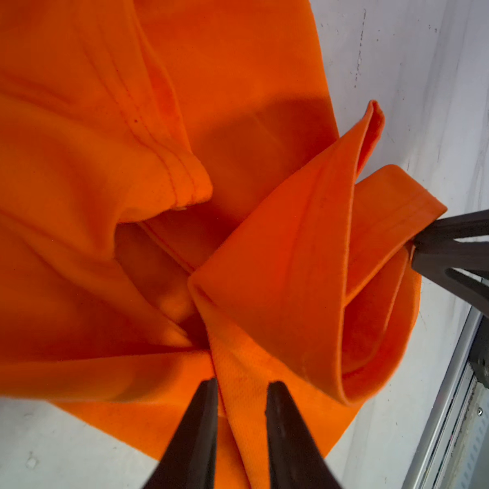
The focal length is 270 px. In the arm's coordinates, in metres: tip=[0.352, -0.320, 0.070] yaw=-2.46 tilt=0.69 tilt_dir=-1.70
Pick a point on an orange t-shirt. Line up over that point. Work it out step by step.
Orange t-shirt: pixel (159, 199)
Where the gripper would land: (212, 362)
Offset right in the picture: about -0.026 m
Offset up in the picture: about 0.063 m
Picture right, in the arm's axes = (cos(yaw), sin(yaw)) = (cos(-2.46), sin(-2.46)) = (-0.777, -0.630)
Picture up, in the arm's axes = (-sin(yaw), cos(yaw)) = (0.630, -0.777)
Move = offset right * picture right + offset up * picture up = -0.026 * (-0.777, -0.630) + 0.063 * (0.630, -0.777) = (0.060, -0.033) m
New position = tip + move = (0.352, -0.320) + (0.060, -0.033) = (0.412, -0.353) m
Length of the move = sqrt(0.060^2 + (-0.033)^2) = 0.068 m
Lined up already (within 0.02 m)? 0.068 >= 0.02, so no
